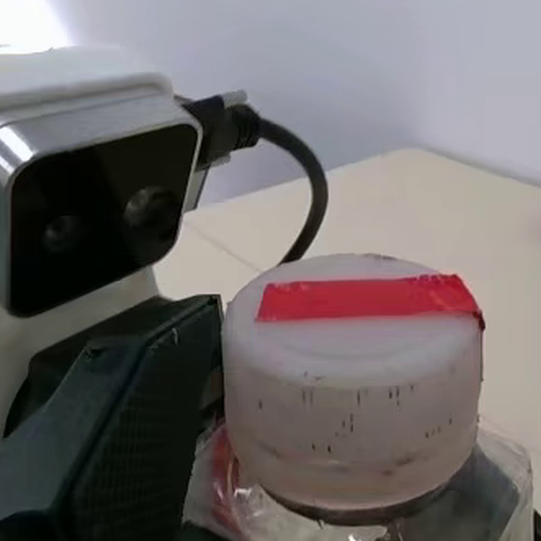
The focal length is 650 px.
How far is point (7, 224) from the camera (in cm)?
10.9
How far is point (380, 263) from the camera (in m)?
0.12
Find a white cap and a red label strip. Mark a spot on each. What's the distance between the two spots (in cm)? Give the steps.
White cap: at (353, 411), depth ≈ 8.9 cm
Red label strip: at (430, 295), depth ≈ 10.6 cm
Difference across the image ≈ 1.9 cm
Depth difference = 10.6 − 8.9 = 1.7 cm
Total distance = √(difference across the image² + depth difference²) = √(1.9² + 1.7²) = 2.5 cm
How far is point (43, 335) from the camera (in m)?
0.14
